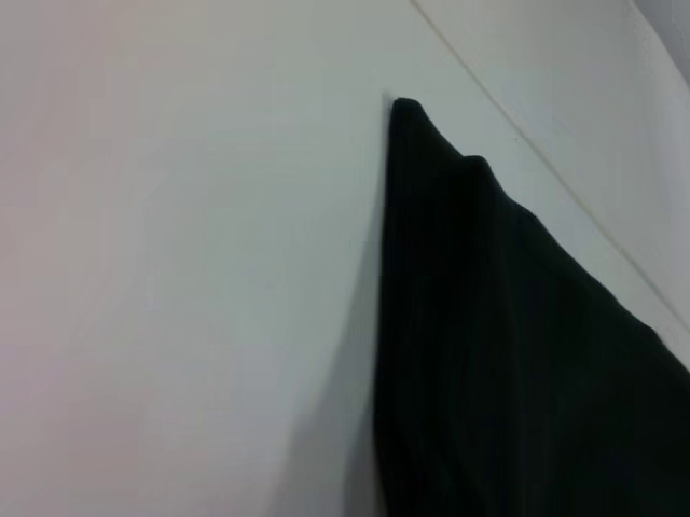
[request] The spot at x=122, y=94 is less than 7.8 centimetres from camera, true? Yes or no?
[reply] no
[request] Which sits in front relative to the camera, the spot at x=665, y=227 or the spot at x=426, y=455? Reply in plain English.
[reply] The spot at x=426, y=455 is closer to the camera.
[request] Tell me how far into the scene the spot at x=293, y=30 sits, measured from the camera. Reply in plain English.
[reply] Its depth is about 26.5 centimetres.
[request] Seen from the camera, which is farther off, the spot at x=174, y=446 or the spot at x=369, y=321? Reply in plain English.
[reply] The spot at x=369, y=321 is the more distant one.
